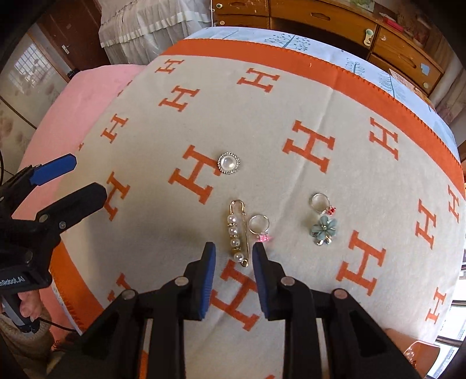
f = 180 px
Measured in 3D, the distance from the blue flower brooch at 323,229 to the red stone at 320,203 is 2.3 cm.
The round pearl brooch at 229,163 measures 2.1 cm across.
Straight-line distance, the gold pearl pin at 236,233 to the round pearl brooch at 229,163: 6.3 cm.
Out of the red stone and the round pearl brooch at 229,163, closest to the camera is the red stone.
